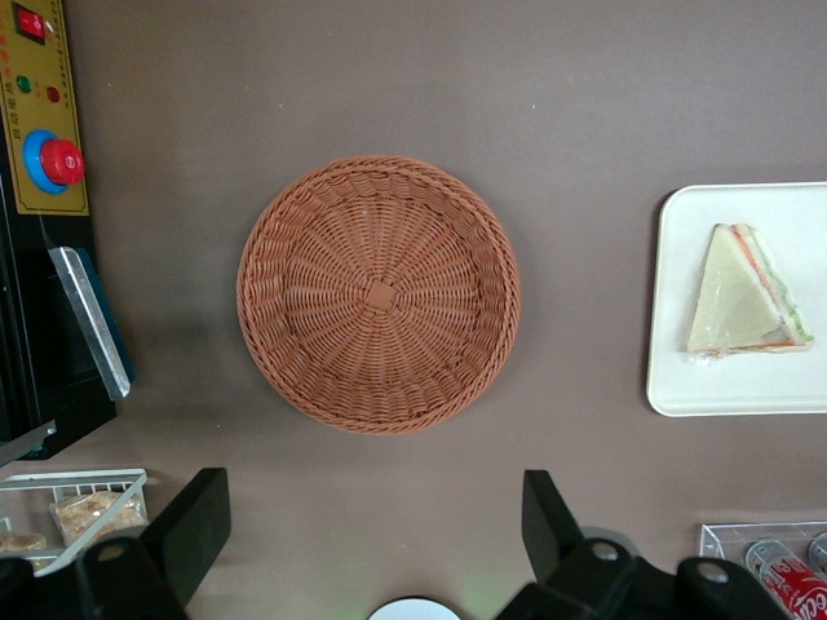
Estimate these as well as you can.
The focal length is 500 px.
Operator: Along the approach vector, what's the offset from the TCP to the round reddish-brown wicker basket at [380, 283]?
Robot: 39.9 centimeters
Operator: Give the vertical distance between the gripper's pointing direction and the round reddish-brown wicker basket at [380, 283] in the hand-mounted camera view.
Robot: 2.3 centimeters up
